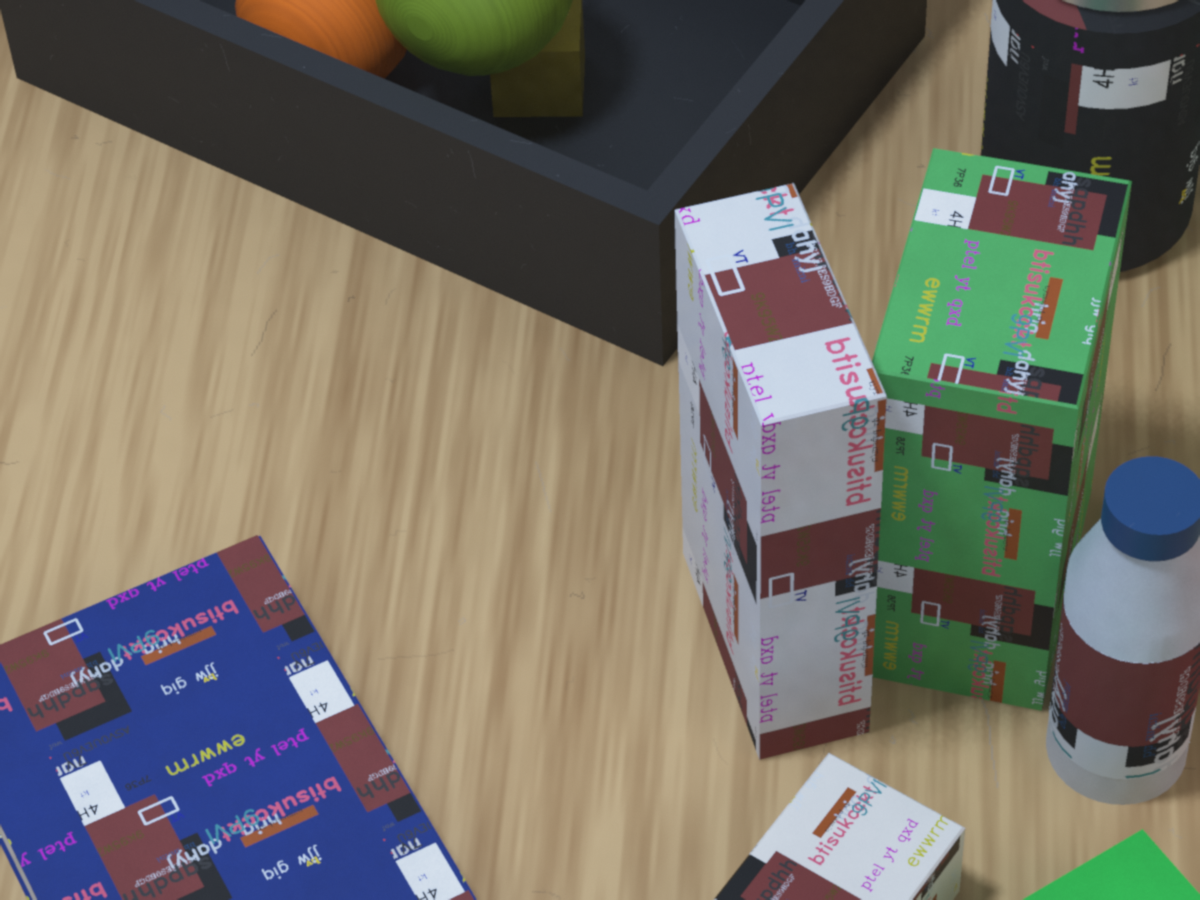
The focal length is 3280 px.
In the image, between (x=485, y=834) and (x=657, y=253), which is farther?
(x=657, y=253)

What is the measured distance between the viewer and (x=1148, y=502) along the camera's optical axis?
0.976m

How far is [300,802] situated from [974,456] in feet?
0.783

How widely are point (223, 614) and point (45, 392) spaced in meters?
0.155

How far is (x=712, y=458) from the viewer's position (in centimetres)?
103.8

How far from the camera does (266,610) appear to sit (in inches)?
42.68

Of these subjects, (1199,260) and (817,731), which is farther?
(1199,260)

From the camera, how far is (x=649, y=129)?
126.5cm

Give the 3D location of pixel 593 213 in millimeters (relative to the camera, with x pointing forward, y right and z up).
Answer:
(1150, -2, 83)

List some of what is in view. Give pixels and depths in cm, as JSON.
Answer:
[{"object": "bottle", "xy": [1130, 639], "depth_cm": 99.7}]

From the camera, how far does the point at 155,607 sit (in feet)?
3.564

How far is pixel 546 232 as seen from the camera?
46.21 inches

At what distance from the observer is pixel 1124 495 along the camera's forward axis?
97.8 cm

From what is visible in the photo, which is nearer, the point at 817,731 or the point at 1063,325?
the point at 1063,325

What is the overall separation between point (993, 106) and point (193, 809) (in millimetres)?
387

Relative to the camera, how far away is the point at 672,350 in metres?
1.194

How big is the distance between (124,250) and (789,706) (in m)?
0.338

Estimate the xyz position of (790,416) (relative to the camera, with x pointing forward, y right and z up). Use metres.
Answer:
(0.949, 0.055, 0.010)
